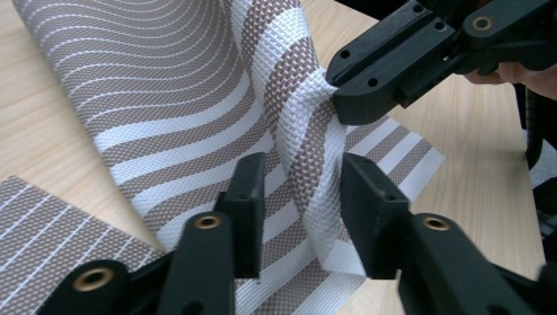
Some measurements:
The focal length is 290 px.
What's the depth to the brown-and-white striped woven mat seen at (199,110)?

21.8 cm

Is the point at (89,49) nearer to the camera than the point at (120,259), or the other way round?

the point at (120,259)

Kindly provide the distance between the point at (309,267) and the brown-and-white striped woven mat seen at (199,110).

13.7 cm

